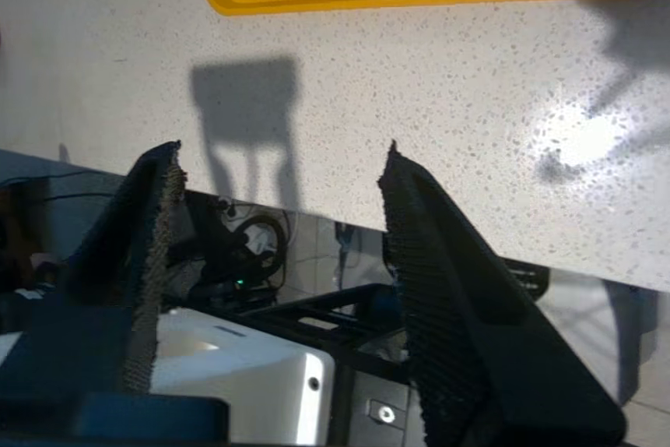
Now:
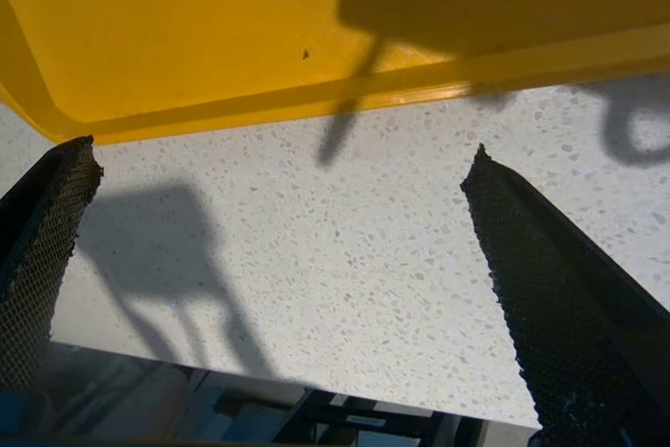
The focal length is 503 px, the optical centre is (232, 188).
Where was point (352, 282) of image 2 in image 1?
[374, 130]
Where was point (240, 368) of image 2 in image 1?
[277, 201]
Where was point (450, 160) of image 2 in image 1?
[451, 49]
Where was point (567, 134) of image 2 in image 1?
[515, 38]
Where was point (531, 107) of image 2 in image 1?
[500, 21]
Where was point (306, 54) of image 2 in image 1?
out of view
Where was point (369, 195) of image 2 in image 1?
[400, 69]
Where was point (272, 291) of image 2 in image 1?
[320, 136]
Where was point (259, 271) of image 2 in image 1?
[316, 120]
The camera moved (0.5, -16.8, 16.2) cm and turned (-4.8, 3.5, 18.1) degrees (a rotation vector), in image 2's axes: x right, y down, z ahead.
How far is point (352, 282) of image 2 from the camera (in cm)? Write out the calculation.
Same point in image 1: (374, 130)
Lens distortion: small
Corrected for the turn = (374, 130) rotated by (4.8, -3.5, -18.1) degrees = (312, 52)
Disparity in y = 52 - 282 = -230 px
Pixels from centre = 52 - 188 = -136 px
Depth = (focal length * move down - pixels from centre * move ahead) / disparity = (503 * (-16.8) - (-136) * 16.2) / (-230) = (-8450.4 - (-2203.2)) / (-230) = -6247.2 / (-230) = 27.2 cm
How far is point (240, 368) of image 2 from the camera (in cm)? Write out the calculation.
Same point in image 1: (277, 201)
Lens distortion: small
Corrected for the turn = (277, 201) rotated by (4.8, -3.5, -18.1) degrees = (242, 150)
Disparity in y = 150 - 368 = -218 px
Pixels from centre = 150 - 188 = -38 px
Depth = (focal length * move down - pixels from centre * move ahead) / disparity = (503 * (-16.8) - (-38) * 16.2) / (-218) = (-8450.4 - (-615.6)) / (-218) = -7834.8 / (-218) = 35.9 cm
